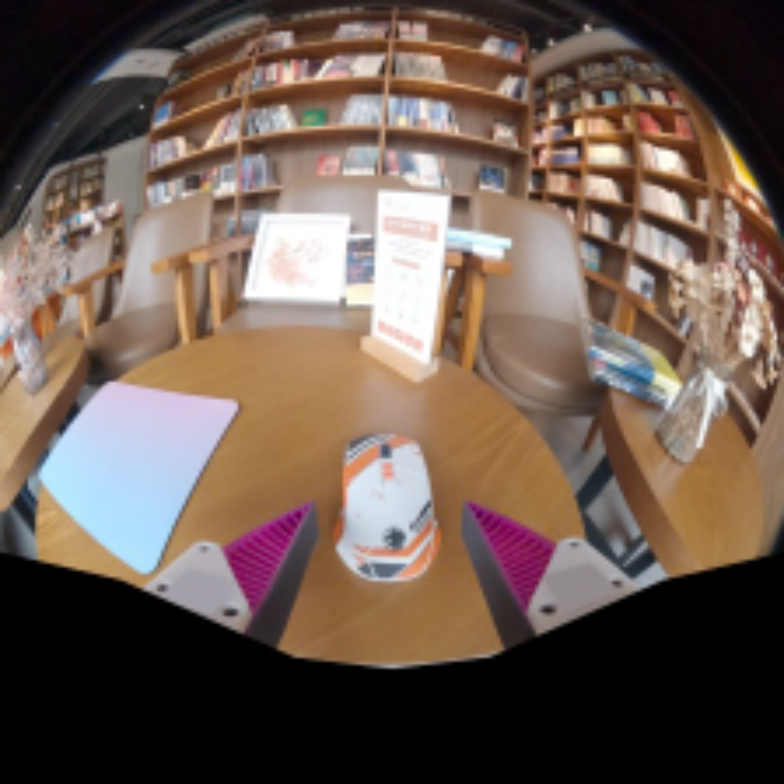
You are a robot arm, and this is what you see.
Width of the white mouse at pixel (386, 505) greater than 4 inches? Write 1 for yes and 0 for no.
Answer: 0
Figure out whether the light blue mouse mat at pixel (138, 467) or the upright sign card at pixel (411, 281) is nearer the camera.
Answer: The light blue mouse mat, I think.
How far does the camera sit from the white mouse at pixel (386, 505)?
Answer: Roughly 182 millimetres from the viewpoint.
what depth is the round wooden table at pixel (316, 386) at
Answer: Its depth is about 338 millimetres.
